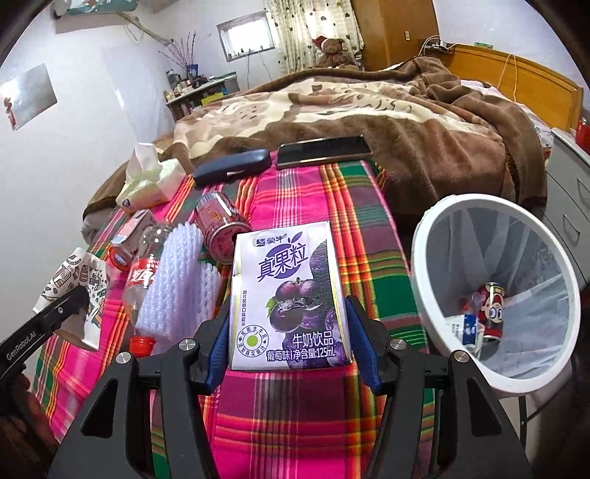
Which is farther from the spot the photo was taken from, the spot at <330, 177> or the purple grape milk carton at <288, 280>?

The farther one is the spot at <330, 177>.

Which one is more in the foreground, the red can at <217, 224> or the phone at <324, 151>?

Pretty sure it's the red can.

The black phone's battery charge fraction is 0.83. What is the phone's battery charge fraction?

0.83

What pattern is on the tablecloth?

It has a colorful plaid pattern.

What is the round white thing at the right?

It is a trash bin with a liner.

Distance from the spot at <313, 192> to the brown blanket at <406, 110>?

About 52.9 cm.

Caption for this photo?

Gripper reaching for a drink carton

